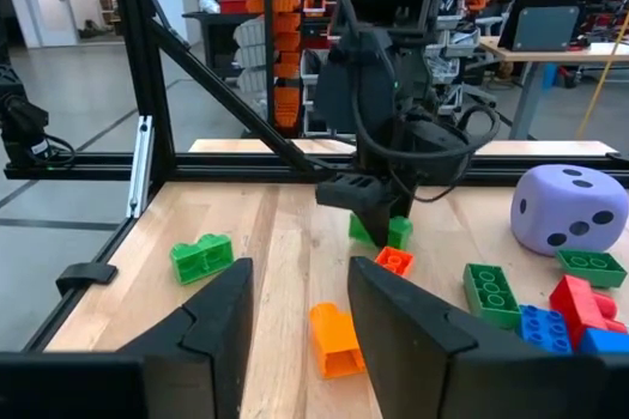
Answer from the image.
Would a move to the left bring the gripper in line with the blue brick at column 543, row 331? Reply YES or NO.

NO

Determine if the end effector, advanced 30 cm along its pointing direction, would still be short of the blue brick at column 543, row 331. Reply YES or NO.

NO

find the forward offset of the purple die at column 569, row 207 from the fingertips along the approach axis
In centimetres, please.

roughly 27 cm

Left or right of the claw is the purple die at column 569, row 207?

right

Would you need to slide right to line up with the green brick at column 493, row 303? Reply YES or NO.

YES

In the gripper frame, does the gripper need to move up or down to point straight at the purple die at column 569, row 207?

down

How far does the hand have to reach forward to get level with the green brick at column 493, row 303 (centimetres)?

roughly 19 cm

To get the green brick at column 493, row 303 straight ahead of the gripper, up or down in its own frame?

down

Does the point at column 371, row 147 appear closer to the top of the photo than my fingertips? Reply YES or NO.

YES

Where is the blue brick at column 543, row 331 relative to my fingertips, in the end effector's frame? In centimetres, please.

22 cm right, 15 cm down, 16 cm forward

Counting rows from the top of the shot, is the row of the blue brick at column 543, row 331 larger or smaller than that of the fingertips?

larger

